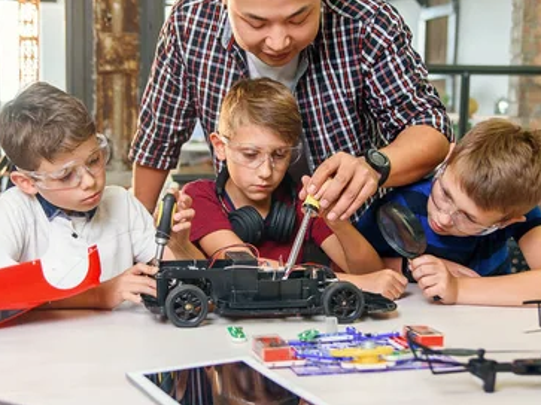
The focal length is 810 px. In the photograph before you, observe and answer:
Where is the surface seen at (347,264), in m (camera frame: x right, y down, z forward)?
(0.17, 0.14, 1.77)

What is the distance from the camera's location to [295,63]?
1961mm

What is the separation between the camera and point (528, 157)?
5.39 ft

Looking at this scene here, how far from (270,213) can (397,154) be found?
347 millimetres

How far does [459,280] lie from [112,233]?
28.1 inches

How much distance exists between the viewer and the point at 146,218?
178cm

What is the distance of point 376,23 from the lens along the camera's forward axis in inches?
74.4

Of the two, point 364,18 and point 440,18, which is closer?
point 364,18

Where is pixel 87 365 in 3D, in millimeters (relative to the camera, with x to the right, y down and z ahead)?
(-245, 218, 1065)

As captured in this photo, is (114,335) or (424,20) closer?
(114,335)

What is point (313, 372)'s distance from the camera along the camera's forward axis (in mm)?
1045

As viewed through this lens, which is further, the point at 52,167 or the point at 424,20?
the point at 424,20

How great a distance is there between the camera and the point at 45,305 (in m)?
1.39

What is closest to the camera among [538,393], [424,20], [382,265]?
[538,393]

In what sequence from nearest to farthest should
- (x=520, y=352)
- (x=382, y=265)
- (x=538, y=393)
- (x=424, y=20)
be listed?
(x=538, y=393), (x=520, y=352), (x=382, y=265), (x=424, y=20)

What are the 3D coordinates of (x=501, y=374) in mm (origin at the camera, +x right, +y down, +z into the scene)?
(298, 222, 1052)

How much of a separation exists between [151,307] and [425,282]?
1.69ft

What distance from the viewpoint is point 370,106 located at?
198 centimetres

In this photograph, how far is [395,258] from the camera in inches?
73.0

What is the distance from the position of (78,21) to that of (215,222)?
7.43 ft

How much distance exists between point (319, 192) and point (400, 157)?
32 centimetres

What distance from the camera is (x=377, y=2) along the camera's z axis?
6.34 feet

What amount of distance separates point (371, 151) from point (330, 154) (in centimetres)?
39
